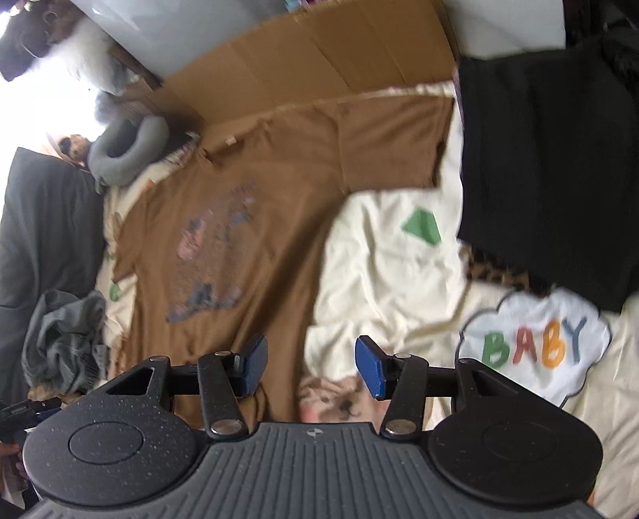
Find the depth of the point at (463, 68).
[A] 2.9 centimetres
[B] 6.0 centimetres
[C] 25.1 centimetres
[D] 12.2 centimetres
[C]
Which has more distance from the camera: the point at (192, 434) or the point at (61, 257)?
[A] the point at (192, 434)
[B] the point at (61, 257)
[B]
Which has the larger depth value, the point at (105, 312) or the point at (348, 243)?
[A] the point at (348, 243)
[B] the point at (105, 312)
[B]
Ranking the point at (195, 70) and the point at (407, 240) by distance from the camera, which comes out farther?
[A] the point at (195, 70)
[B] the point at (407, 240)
[A]
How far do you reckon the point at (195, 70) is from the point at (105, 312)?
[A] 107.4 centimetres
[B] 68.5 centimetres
[B]
